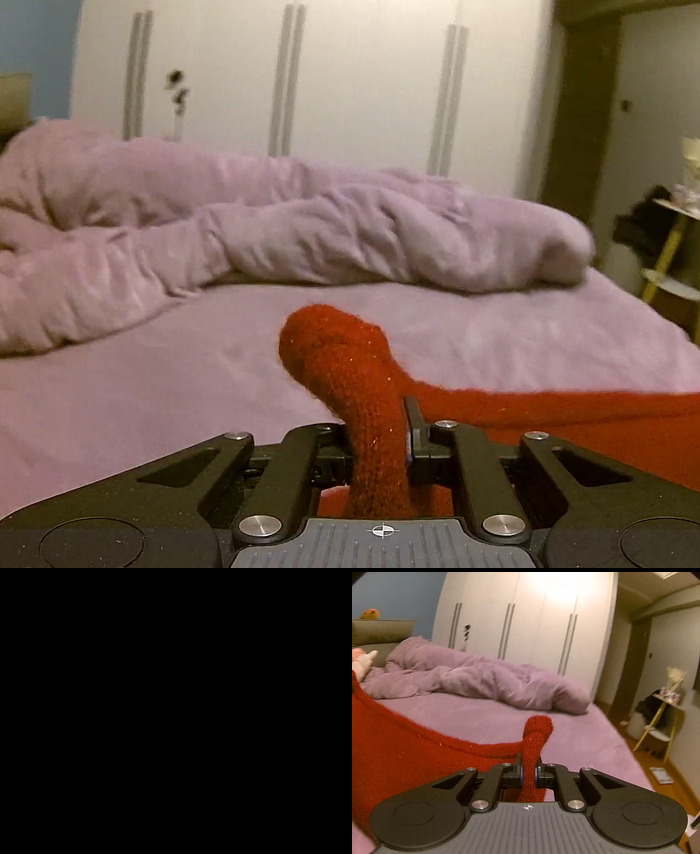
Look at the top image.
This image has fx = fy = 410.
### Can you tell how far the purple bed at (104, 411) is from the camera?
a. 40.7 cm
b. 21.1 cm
a.

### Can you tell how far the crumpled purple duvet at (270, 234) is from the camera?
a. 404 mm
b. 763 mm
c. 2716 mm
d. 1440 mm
b.

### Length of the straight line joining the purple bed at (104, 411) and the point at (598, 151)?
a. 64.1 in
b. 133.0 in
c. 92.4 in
b.

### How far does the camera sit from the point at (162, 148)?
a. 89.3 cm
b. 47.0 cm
a.

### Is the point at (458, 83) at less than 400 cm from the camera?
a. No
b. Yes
b.

